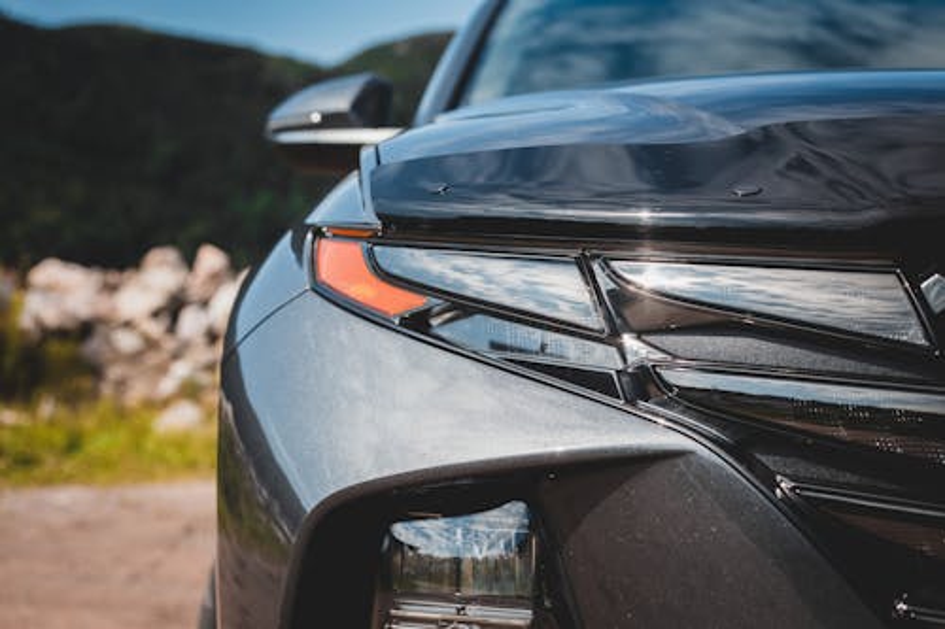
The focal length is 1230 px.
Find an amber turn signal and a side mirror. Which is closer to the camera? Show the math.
Amber turn signal: at (360, 278), depth ≈ 158.4 cm
Side mirror: at (333, 123), depth ≈ 195.6 cm
Depths: 158.4 < 195.6
Closer: amber turn signal
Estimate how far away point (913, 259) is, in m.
1.495
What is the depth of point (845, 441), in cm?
148.3
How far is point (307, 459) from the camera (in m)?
1.527
